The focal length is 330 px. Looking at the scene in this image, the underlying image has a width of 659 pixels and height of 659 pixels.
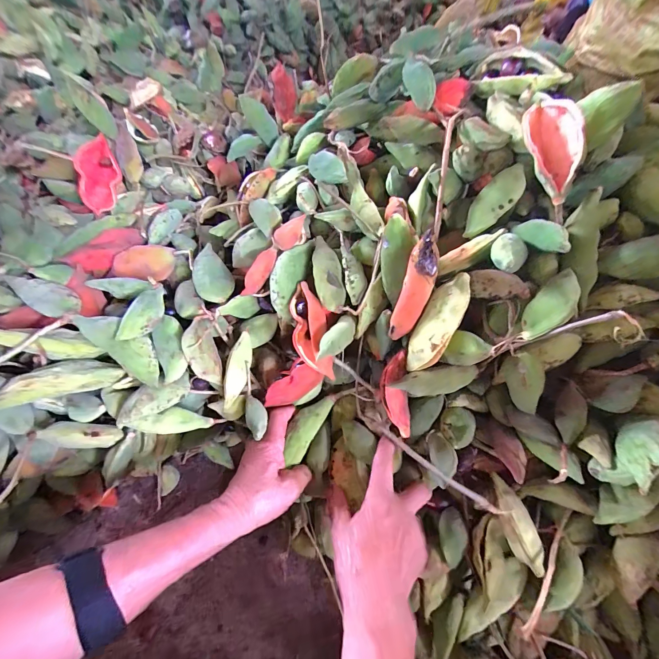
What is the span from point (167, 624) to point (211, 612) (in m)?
0.051

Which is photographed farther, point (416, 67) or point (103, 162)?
point (103, 162)

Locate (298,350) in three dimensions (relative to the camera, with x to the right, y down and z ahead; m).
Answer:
(-0.035, 0.024, 0.373)

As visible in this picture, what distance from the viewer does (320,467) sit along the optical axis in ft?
1.230

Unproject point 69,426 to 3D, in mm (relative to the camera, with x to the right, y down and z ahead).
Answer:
(-295, 111, 374)

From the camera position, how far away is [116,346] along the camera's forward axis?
1.196 feet

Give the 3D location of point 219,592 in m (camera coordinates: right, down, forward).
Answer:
(-0.141, 0.338, 0.423)

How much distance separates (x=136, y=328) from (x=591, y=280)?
459 millimetres

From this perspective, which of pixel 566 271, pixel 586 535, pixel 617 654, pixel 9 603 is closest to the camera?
pixel 9 603

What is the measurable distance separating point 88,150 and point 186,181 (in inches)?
5.07

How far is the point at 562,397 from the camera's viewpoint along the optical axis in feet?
1.051

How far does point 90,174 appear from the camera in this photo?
0.469 meters

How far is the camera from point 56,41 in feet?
2.387

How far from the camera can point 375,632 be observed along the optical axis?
0.759 ft

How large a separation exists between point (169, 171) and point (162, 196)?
0.145 ft

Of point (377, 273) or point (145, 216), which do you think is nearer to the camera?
point (377, 273)

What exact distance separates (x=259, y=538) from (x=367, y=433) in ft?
0.772

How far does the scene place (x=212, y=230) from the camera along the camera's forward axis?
462 mm

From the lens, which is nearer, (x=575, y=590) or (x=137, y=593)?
(x=137, y=593)

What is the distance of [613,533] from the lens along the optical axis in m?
0.340

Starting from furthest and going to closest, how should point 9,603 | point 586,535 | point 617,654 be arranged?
1. point 617,654
2. point 586,535
3. point 9,603

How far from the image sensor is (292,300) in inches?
14.86

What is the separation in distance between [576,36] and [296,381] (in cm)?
148.4
